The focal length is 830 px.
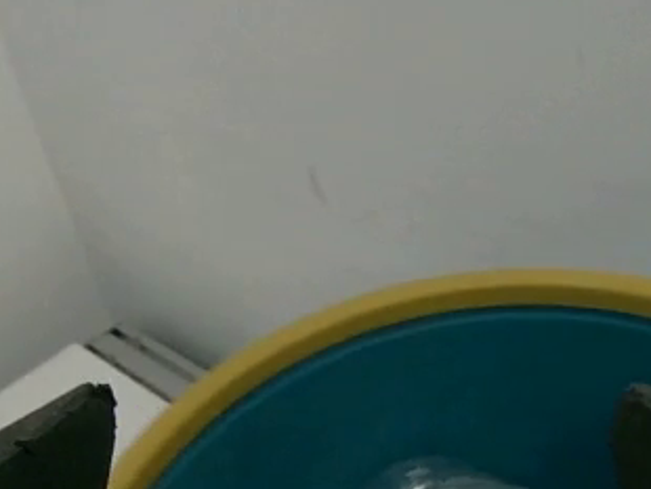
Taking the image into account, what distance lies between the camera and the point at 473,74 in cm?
38.9

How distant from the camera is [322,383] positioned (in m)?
0.288

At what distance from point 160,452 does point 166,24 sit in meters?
0.376

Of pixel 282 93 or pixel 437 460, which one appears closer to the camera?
pixel 437 460

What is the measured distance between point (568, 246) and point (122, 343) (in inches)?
19.39

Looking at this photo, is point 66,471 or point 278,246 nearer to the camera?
point 66,471

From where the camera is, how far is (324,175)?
509 millimetres

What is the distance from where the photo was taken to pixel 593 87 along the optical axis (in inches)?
13.59

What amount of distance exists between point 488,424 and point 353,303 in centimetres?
7.2

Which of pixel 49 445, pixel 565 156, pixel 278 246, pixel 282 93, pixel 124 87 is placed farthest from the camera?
pixel 124 87

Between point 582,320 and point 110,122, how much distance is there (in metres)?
0.500

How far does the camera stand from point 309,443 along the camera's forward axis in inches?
11.53

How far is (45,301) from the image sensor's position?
86.1 cm

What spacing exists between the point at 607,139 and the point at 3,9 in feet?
1.842

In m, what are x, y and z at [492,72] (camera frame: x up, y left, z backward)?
(0.079, -0.077, -0.381)

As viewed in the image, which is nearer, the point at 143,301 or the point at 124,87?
the point at 124,87

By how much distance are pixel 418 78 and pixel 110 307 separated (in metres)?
0.569

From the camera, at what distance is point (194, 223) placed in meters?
0.663

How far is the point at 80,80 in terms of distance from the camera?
687 millimetres

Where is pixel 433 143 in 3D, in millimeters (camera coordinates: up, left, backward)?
(52, -57, -430)

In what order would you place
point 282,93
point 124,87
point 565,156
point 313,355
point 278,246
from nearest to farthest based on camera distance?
point 313,355
point 565,156
point 282,93
point 278,246
point 124,87

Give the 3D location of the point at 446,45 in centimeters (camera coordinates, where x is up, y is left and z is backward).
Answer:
(9.4, -5.8, -39.3)

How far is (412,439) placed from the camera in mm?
308
